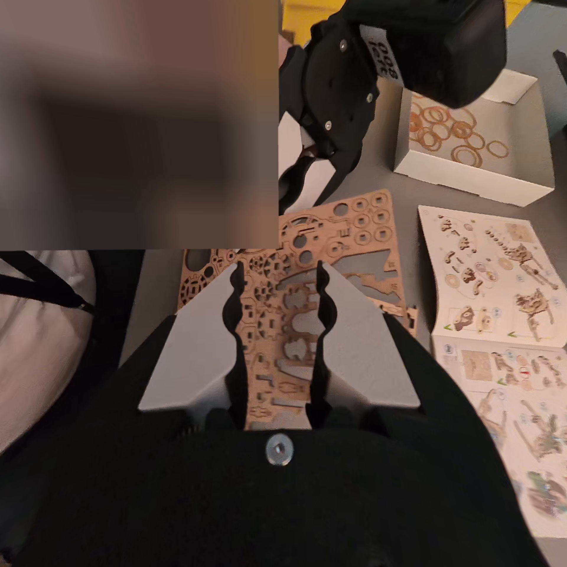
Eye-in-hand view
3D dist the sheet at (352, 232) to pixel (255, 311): 84 mm
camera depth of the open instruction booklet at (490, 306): 232 mm
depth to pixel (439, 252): 252 mm
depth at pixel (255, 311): 166 mm
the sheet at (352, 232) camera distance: 154 mm
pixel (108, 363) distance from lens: 323 mm
